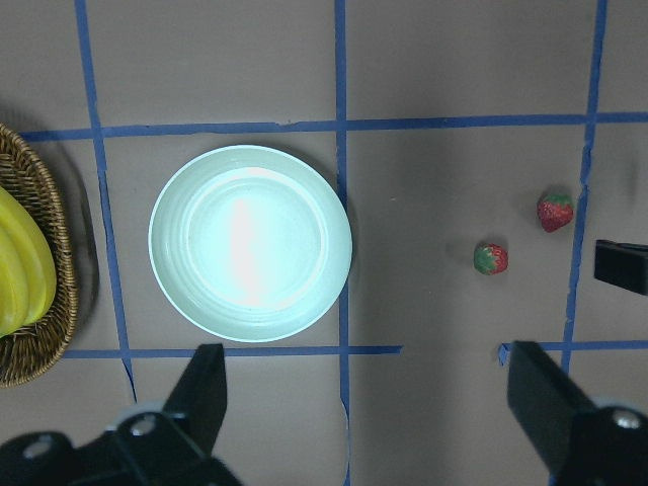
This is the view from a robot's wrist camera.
How much farther forward along the gripper's axis is the strawberry near (554, 207) than the fingertips?
Looks like 297 mm.
In which direction and by how much should the end effector translate sideways to align with the strawberry near (554, 207)?
Close to 190 mm right.
What depth would a depth sensor at the camera report for the pale green plate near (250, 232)?
470 mm or so.
Q: lateral offset of the pale green plate from the end effector's fingertips.
99 mm left.
